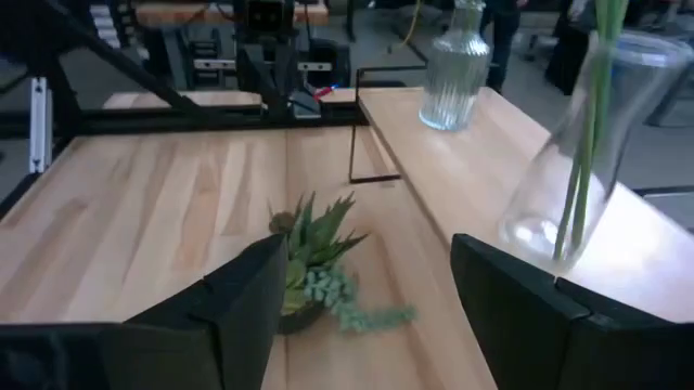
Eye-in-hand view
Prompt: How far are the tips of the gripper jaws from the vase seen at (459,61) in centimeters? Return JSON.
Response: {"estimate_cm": 30.5}

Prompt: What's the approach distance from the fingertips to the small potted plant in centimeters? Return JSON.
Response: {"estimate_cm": 17.7}

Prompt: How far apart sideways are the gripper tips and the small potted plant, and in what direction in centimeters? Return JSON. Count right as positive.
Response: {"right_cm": -3.3}

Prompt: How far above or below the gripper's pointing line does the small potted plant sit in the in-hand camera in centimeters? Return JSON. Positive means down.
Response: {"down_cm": 14.1}

